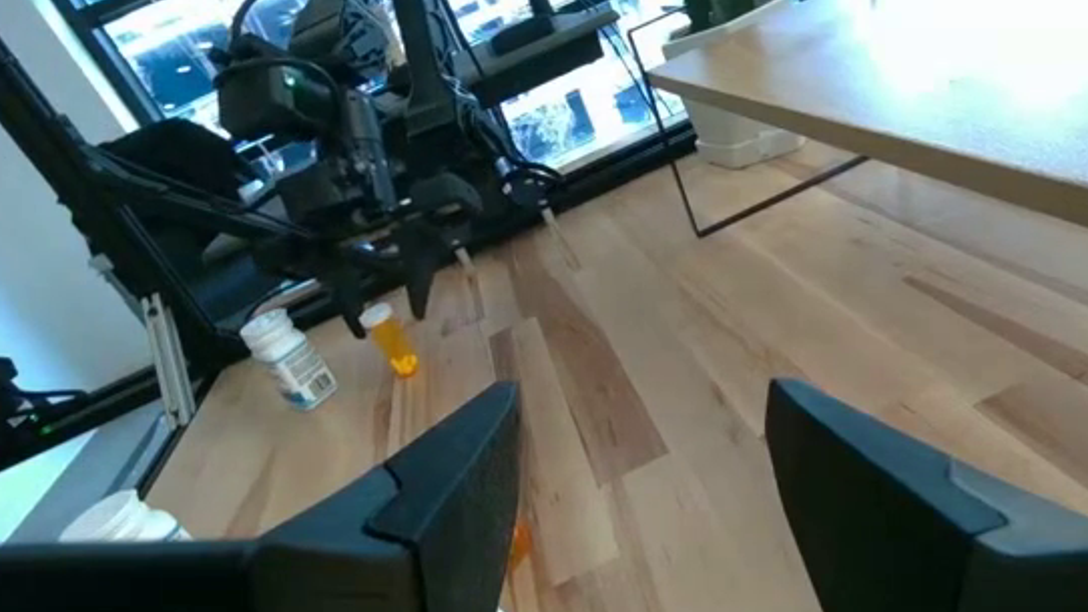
<question>If the camera wanted to lean toward the white bottle located at 280,344, which way would it lean, right or left?</question>
<answer>Left.</answer>
<question>If the robot was trying to centre the white bottle located at 280,344, did its aim overshoot to the right?</question>
<answer>Yes.</answer>
